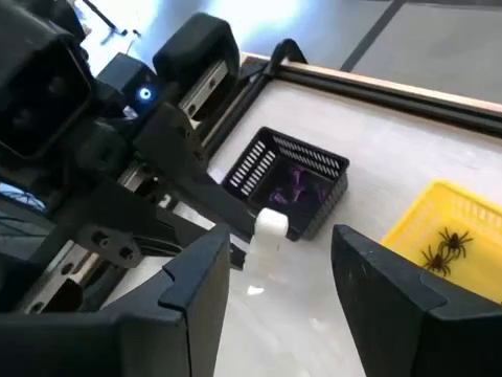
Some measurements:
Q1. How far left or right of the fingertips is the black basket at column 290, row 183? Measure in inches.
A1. right: 1.5

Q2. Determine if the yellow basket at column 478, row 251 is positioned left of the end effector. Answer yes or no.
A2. no

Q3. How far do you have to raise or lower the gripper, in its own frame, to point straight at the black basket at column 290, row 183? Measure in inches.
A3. down: 4.2

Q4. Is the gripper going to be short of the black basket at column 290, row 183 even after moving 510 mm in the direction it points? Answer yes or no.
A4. no

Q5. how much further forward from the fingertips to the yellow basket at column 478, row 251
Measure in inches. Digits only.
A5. 7.2

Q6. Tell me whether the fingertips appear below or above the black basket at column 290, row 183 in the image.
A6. below

